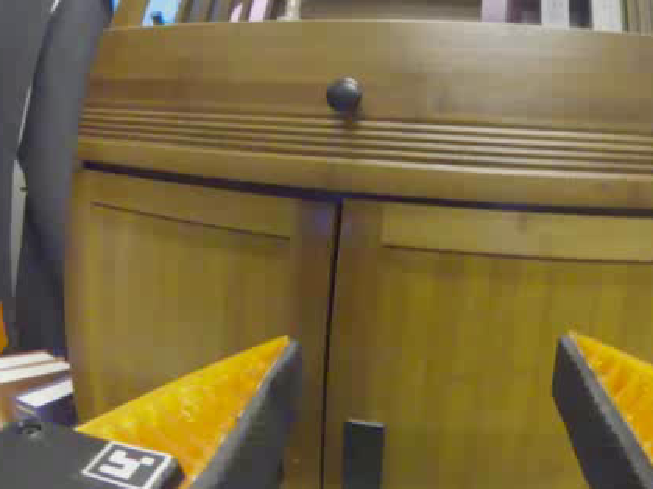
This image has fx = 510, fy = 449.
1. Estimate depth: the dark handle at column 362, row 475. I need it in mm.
361
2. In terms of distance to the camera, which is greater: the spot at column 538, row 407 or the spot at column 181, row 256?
spot at column 181, row 256
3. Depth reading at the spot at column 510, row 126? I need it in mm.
312
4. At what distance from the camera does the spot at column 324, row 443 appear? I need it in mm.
371
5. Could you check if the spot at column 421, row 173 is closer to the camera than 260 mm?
No
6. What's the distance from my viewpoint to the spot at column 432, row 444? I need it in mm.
346
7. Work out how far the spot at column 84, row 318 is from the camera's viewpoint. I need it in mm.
424
